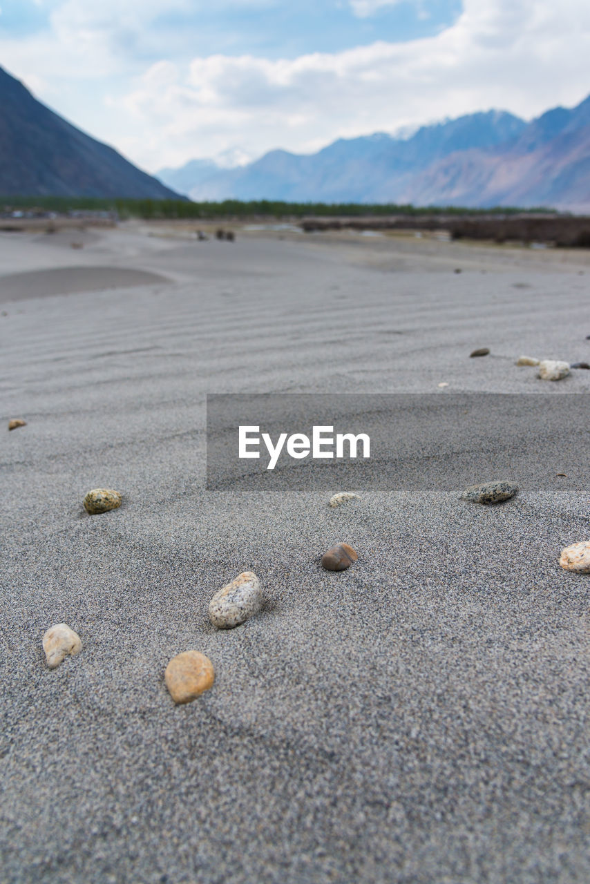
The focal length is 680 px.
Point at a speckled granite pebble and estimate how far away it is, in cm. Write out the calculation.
Pixel: (236, 601)
Opposite edges: (213, 625), (258, 578)
Size in the image = sqrt((258 - 213)^2 + (625 - 578)^2) = 65 px
Actual size: about 4.5 cm
Depth = focal length * actual size / size in the image = 680 * 4.5 / 65 = 47.1 cm
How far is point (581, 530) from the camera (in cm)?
52.8
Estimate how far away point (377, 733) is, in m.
0.38
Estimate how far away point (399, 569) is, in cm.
50.7
